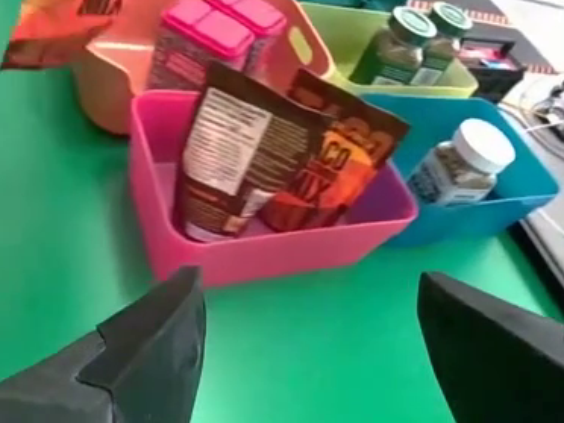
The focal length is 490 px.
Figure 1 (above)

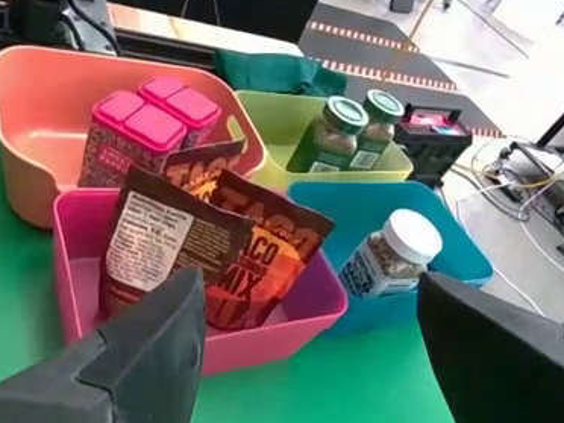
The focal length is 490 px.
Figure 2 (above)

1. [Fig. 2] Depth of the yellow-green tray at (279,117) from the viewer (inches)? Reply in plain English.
Measured from the camera, the yellow-green tray at (279,117) is 21.5 inches away.
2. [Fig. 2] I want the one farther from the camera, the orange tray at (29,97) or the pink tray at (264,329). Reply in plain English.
For the orange tray at (29,97) versus the pink tray at (264,329), the deeper object is the orange tray.
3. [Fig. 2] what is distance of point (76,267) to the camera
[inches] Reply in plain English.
Point (76,267) lies at roughly 13.9 inches from the camera.
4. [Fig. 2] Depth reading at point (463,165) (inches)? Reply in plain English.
Point (463,165) lies at roughly 113.7 inches from the camera.
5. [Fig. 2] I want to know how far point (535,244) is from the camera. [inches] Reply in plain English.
Looking through the camera, point (535,244) is about 100.8 inches away.
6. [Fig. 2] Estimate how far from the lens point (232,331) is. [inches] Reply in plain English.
Seen from the camera, point (232,331) lies at a depth of 14.5 inches.
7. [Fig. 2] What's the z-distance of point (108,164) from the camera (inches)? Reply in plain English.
From where the picture was taken, point (108,164) is about 15.1 inches away.
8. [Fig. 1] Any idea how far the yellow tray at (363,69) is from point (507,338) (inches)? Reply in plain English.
Measured in 3D, the distance from the yellow tray at (363,69) to point (507,338) is 17.7 inches.
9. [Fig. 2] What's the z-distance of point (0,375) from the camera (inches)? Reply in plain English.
The distance between the lens and point (0,375) is 11.3 inches.
